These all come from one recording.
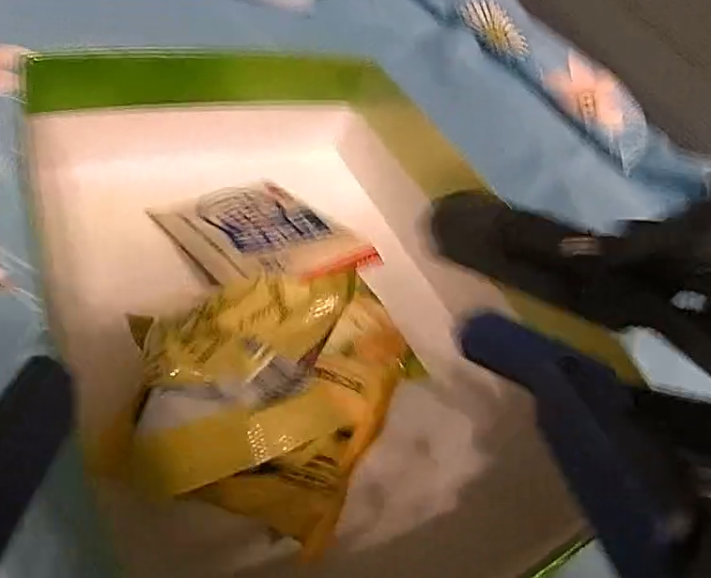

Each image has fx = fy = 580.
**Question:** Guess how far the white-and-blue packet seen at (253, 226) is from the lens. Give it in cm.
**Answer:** 25.1

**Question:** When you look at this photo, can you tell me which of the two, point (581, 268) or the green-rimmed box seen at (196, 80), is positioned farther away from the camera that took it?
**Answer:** green-rimmed box seen at (196, 80)

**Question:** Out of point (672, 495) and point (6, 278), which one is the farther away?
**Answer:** point (6, 278)

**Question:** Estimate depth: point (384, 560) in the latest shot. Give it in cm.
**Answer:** 19.9

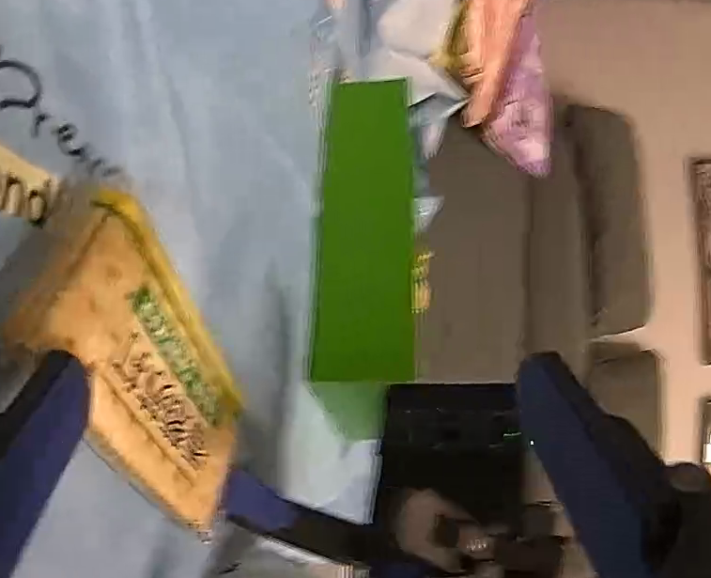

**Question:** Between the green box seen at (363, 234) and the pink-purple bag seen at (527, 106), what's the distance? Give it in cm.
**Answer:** 82.2

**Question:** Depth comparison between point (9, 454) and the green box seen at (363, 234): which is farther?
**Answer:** green box seen at (363, 234)

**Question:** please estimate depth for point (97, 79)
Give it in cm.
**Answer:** 14.3

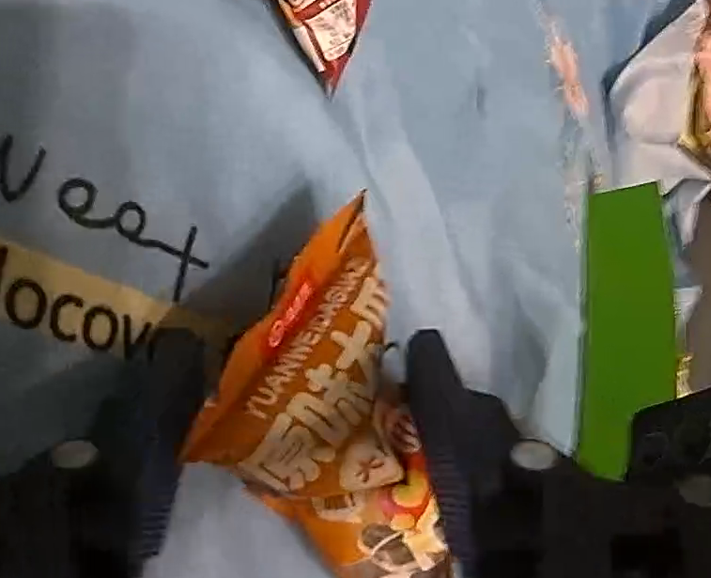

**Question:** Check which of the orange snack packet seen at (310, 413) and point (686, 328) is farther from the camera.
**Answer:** point (686, 328)

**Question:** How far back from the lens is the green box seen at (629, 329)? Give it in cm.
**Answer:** 38.2

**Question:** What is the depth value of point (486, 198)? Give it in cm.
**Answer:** 27.0

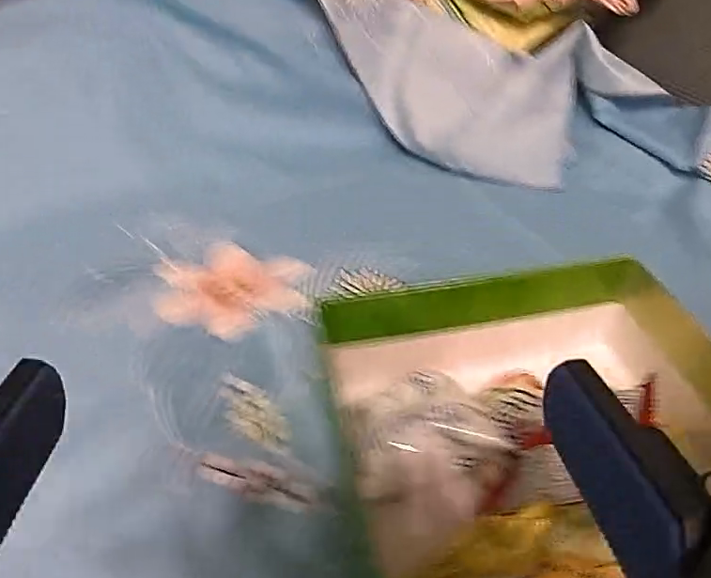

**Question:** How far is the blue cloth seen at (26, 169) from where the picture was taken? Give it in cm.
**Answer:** 46.6

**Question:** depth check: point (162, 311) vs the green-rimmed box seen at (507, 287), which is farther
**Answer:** point (162, 311)

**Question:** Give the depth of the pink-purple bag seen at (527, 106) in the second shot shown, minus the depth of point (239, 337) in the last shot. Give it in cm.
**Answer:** 72.5

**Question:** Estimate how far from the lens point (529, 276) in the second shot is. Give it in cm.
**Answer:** 117.3

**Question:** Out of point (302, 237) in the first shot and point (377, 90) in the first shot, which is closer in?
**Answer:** point (302, 237) in the first shot

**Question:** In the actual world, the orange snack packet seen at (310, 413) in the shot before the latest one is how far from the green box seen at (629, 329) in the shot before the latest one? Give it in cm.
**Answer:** 33.9

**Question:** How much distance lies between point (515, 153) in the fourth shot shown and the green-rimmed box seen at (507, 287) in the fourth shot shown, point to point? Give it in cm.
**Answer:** 27.1

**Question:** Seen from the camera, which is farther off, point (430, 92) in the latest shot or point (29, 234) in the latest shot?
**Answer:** point (430, 92) in the latest shot

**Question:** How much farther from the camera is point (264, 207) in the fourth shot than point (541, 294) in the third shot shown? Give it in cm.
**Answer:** 15.8

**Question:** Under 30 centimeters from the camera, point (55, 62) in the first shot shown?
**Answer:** Yes

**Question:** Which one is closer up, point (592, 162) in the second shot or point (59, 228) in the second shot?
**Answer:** point (59, 228) in the second shot

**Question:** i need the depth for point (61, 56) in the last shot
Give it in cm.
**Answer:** 48.0

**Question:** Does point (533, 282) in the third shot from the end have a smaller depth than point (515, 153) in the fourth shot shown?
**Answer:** No

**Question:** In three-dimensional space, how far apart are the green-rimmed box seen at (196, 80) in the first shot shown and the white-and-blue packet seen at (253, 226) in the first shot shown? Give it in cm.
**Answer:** 8.3

